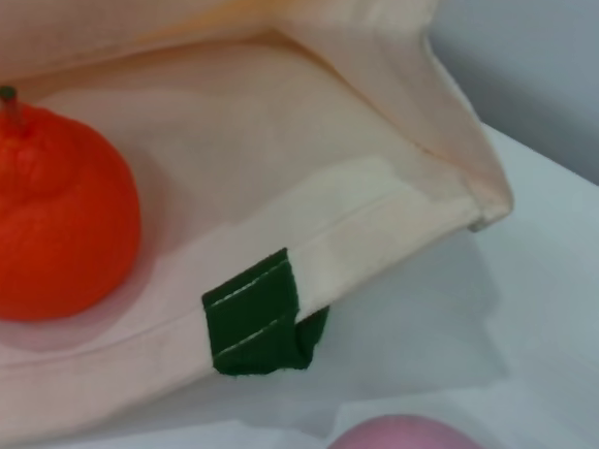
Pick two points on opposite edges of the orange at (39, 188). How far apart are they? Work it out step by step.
Real span: about 8.6 cm
Edge pixels: (39, 108), (39, 320)
Apparent span = 320 - 108 = 212 px
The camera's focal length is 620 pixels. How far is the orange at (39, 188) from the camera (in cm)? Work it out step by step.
Depth = focal length * real span / apparent span = 620 * 8.6 / 212 = 25.2 cm
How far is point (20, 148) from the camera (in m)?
0.236
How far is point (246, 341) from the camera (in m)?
0.238
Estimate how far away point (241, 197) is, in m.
0.296
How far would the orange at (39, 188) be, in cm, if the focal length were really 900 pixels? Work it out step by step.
Depth = focal length * real span / apparent span = 900 * 8.6 / 212 = 36.5 cm
